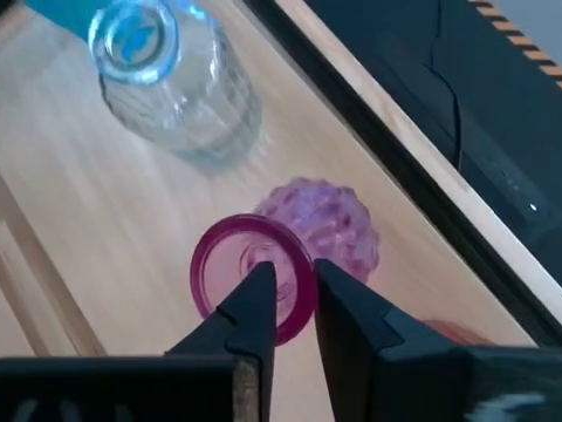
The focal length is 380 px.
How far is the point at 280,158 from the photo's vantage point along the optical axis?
0.222 metres

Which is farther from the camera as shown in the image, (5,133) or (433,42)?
(433,42)

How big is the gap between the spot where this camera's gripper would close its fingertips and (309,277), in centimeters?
0.7

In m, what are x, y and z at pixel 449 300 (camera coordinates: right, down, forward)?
(0.086, 0.046, 0.200)

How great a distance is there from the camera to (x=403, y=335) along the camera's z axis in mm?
65

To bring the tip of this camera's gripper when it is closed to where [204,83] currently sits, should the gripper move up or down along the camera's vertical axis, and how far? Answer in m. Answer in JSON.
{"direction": "up", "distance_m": 0.070}

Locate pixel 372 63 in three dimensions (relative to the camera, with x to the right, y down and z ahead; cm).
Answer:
(17.5, -28.2, 74.1)

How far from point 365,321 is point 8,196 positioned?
1.579 feet

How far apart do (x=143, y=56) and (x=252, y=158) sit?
9.7cm

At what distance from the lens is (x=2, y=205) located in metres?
0.417

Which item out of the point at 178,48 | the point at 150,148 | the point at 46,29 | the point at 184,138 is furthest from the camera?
the point at 46,29

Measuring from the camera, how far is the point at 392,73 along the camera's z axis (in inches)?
28.83

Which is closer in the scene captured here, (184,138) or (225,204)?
(184,138)

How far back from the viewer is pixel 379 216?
210mm

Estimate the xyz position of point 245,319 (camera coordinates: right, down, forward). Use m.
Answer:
(-0.007, 0.020, 0.070)

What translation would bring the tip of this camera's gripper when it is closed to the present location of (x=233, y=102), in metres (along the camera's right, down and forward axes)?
(-0.025, -0.068, 0.063)

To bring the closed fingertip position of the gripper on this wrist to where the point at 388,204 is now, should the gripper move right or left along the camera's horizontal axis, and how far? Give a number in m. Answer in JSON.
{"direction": "right", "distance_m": 0.054}

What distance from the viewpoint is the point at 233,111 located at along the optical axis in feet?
0.578

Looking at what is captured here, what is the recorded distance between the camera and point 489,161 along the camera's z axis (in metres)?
0.682

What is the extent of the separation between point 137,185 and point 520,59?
49.80 inches

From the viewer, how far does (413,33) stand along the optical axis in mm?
1187

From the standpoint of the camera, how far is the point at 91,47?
138mm

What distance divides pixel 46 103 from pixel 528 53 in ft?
4.269

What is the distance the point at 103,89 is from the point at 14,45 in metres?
0.176

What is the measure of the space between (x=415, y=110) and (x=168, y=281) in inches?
24.83

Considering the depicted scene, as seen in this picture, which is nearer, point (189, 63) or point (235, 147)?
point (189, 63)

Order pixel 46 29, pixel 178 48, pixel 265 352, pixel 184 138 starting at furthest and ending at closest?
pixel 46 29, pixel 184 138, pixel 178 48, pixel 265 352
